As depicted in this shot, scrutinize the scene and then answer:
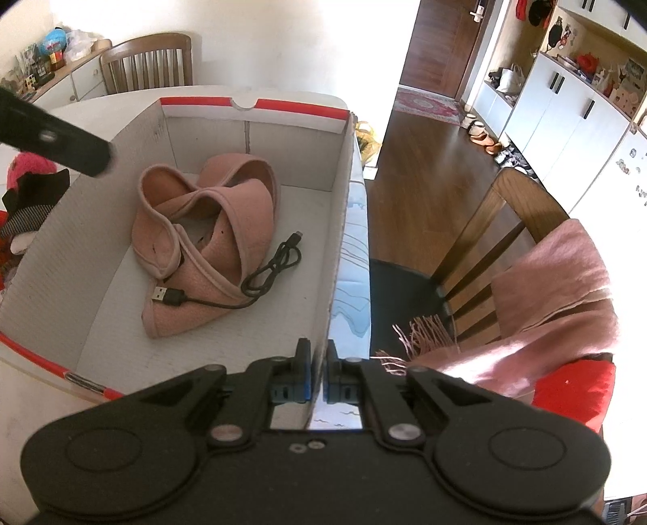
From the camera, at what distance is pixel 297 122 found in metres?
0.268

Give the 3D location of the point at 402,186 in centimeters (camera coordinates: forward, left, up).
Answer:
(153.4, -46.7, 48.3)

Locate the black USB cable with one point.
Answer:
(266, 278)

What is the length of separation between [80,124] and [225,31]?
0.799m

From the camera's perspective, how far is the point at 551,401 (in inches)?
9.94

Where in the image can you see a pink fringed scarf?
[554, 282]

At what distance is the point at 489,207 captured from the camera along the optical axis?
49.2 cm

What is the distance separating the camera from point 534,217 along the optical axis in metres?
0.400

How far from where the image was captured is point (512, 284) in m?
0.422

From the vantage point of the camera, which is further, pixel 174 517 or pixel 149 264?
pixel 149 264

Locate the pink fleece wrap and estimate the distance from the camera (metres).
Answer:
(210, 238), 0.250 metres

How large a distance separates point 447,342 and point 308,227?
43.8 centimetres

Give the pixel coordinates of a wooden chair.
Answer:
(497, 225)

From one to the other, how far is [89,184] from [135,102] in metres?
0.432

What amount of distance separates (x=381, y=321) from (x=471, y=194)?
1.410 metres

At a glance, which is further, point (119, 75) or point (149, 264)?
point (119, 75)

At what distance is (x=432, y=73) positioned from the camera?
2250mm

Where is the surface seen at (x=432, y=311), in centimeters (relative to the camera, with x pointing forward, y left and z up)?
(63.1, -25.8, -7.8)

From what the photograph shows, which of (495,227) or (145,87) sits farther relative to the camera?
(495,227)

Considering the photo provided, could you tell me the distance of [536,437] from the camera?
0.045 meters

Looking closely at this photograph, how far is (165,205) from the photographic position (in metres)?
0.263

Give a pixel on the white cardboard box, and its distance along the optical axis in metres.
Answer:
(319, 225), 0.308 metres

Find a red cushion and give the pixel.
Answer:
(574, 391)
